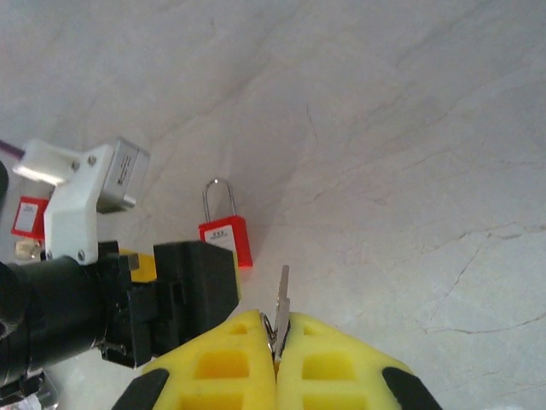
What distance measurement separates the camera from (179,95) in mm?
358

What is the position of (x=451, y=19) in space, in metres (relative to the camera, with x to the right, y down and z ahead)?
(0.154, -0.157, 0.280)

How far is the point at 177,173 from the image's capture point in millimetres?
340

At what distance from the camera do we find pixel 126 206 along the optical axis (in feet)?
0.68

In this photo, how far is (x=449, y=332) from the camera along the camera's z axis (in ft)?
0.78

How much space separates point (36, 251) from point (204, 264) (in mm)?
294

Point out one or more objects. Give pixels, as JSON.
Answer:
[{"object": "small silver key", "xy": [281, 295]}]

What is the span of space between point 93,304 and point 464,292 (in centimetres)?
24.4

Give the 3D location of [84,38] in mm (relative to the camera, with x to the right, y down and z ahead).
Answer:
(-236, -216, 426)

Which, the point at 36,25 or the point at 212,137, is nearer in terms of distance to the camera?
the point at 212,137

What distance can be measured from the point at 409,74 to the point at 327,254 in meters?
0.17

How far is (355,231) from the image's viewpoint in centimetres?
27.3

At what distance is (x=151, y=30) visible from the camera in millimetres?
390

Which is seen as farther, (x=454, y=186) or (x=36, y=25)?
(x=36, y=25)

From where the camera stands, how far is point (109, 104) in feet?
1.28

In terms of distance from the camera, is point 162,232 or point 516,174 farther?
point 162,232

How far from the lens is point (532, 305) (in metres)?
0.23

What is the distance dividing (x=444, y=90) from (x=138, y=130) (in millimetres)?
303
